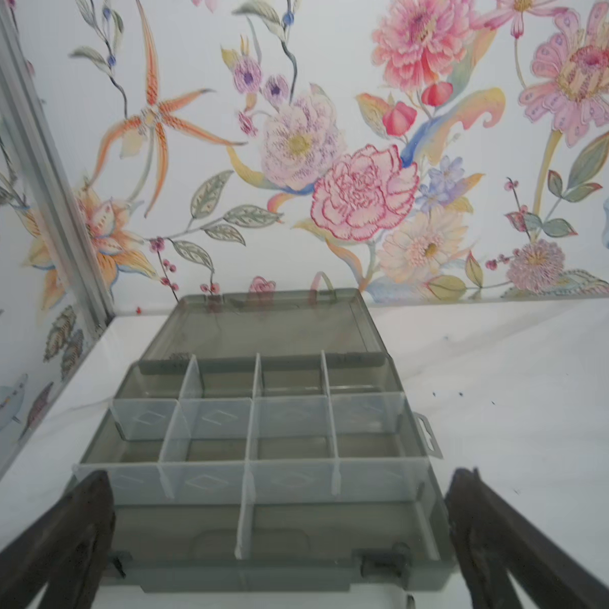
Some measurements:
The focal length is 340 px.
What lateral offset do the fingertips have to make up to be aligned with the grey organiser box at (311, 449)?
A) right by 33 millimeters
B) left by 33 millimeters
-> A
How far away from the viewer does the grey organiser box sit?
A) 222 millimeters
B) 344 millimeters
-> B
